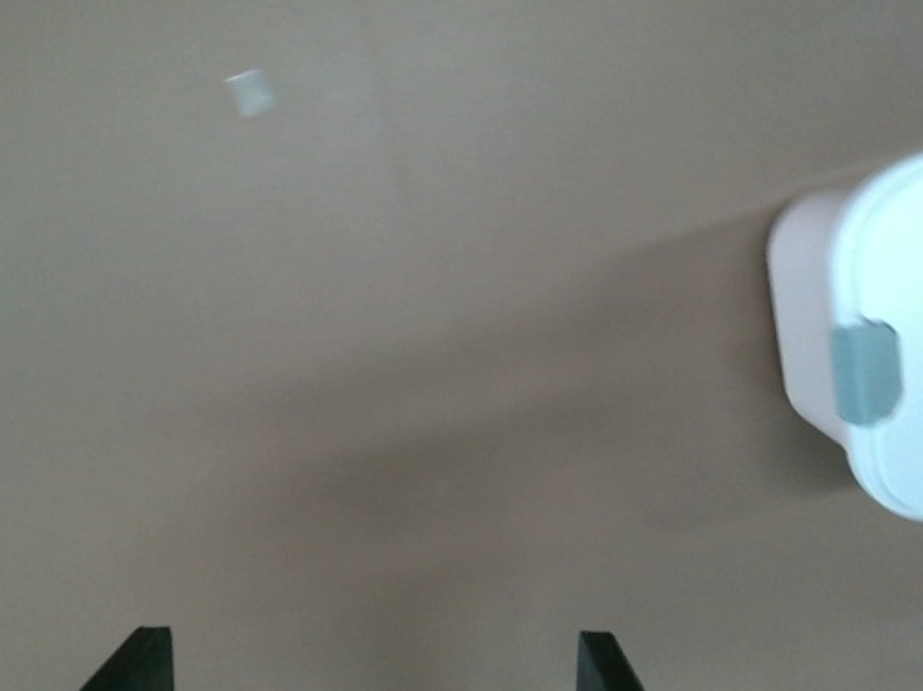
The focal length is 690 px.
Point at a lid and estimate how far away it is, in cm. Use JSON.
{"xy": [907, 234], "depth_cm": 40.2}
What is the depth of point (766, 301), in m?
0.563
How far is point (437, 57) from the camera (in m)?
0.507
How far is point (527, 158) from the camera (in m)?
0.528
